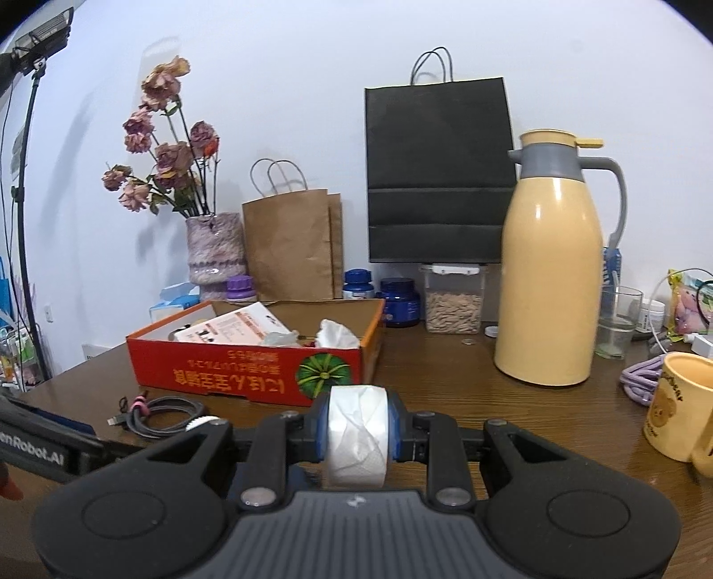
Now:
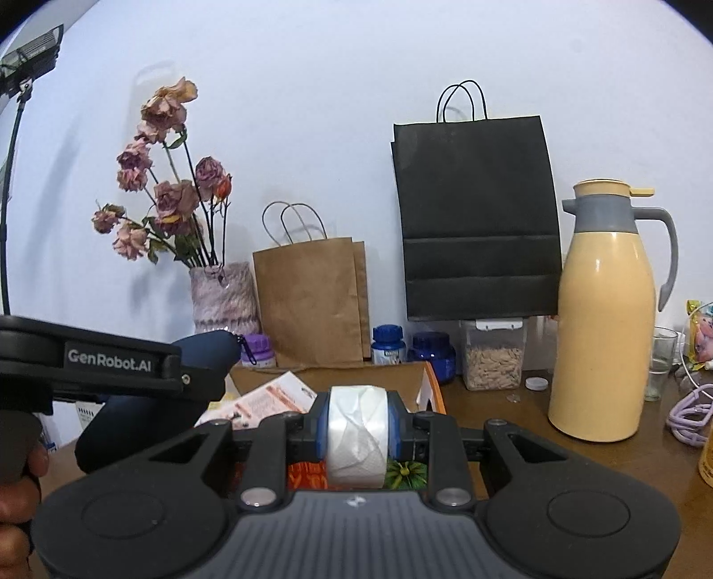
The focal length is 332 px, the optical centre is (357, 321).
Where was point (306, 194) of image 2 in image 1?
[293, 153]
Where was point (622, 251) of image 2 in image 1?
[565, 197]
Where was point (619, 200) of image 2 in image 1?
[564, 149]
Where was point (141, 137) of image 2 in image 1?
[144, 106]
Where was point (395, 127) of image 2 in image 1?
[366, 91]
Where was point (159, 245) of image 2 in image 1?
[160, 199]
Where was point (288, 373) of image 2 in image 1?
[258, 303]
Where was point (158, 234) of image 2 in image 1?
[160, 190]
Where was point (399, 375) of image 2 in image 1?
[358, 309]
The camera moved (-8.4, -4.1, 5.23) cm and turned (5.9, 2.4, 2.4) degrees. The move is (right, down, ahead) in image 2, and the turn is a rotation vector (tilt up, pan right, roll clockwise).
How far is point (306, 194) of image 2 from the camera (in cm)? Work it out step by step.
Match in image 1: (293, 153)
Lens distortion: too large to triangulate
Depth by eye ≈ 63.1 cm
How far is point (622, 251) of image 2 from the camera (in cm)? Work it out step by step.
Match in image 1: (565, 197)
Lens distortion: too large to triangulate
Depth by eye ≈ 28.1 cm
